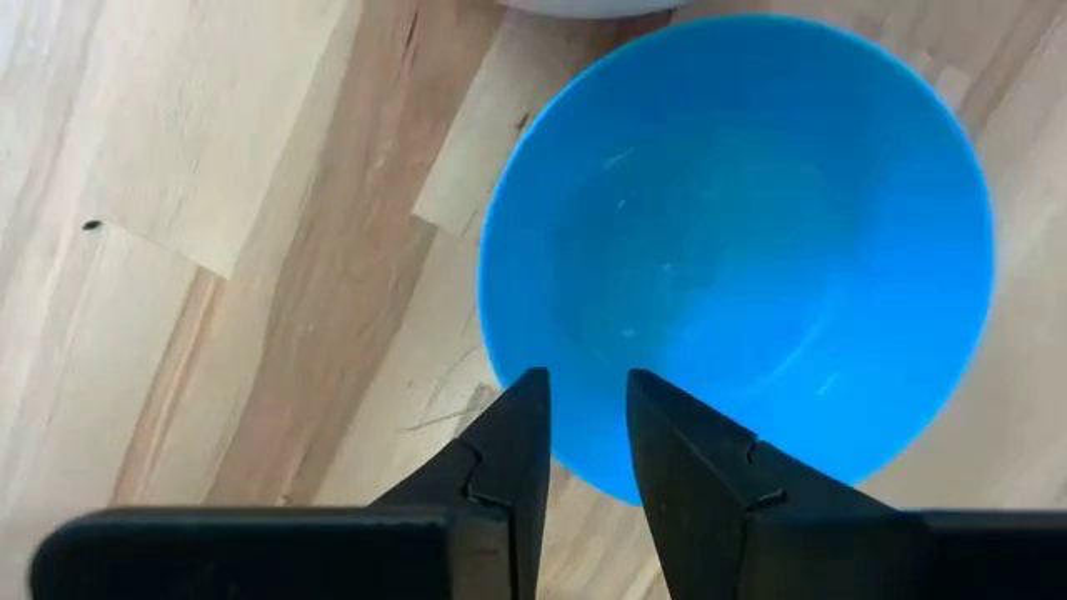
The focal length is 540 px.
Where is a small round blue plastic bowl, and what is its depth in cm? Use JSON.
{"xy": [739, 250], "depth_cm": 16.5}
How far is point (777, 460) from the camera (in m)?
0.066
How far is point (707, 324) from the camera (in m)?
0.169
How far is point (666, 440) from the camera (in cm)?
7.7
